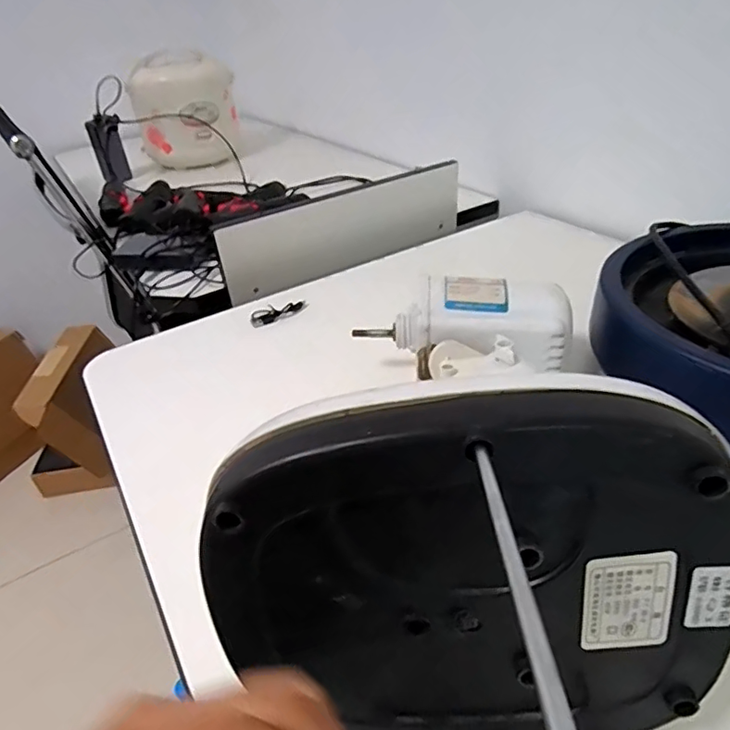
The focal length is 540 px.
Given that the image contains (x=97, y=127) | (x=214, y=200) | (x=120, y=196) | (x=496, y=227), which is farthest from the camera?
(x=97, y=127)

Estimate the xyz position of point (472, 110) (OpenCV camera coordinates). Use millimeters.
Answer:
(317, -747, 1596)

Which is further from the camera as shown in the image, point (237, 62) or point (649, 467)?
point (237, 62)

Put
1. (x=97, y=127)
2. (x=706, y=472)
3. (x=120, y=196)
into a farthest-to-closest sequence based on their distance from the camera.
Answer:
(x=97, y=127) → (x=120, y=196) → (x=706, y=472)

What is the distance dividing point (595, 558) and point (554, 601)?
0.027 m

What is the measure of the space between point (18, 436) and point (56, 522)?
0.847 ft

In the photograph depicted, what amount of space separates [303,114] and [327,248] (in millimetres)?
862

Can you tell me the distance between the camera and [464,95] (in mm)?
1566

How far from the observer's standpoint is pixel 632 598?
0.220 m

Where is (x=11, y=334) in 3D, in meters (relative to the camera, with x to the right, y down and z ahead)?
(-0.963, -0.082, 1.479)

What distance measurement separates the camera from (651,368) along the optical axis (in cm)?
44.0

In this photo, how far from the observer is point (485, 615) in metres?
0.226

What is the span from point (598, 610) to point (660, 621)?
0.027 metres

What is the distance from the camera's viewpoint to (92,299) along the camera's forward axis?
6.025 ft

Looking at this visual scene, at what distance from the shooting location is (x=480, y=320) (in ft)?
1.476

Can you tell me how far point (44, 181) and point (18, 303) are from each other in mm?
705

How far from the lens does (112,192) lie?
1.043 meters

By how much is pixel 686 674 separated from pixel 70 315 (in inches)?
78.09

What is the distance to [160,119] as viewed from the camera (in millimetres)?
1121

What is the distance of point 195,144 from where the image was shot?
3.975 ft

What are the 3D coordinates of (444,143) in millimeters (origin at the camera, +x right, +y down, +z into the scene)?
(240, -673, 1649)

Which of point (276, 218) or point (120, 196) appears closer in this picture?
point (276, 218)

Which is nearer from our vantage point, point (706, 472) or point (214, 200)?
point (706, 472)
